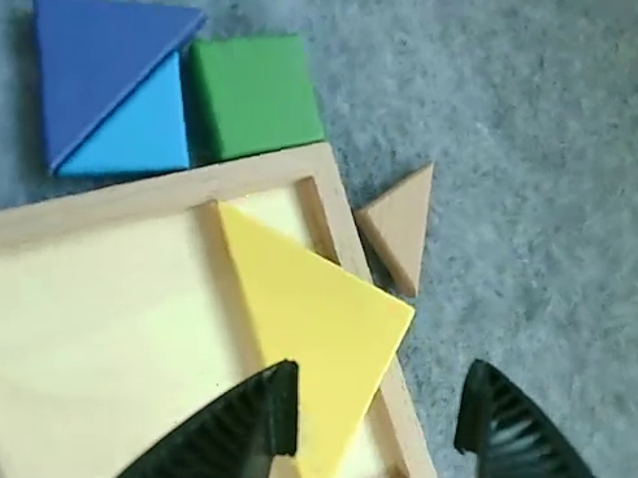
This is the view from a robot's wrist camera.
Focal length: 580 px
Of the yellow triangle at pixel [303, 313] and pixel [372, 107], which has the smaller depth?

yellow triangle at pixel [303, 313]

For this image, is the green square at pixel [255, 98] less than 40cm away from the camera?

yes

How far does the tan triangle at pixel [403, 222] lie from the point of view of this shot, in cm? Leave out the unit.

19.2

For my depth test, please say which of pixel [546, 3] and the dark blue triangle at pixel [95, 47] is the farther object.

pixel [546, 3]

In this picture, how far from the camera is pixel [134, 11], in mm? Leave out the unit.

169

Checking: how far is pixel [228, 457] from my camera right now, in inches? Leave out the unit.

3.7

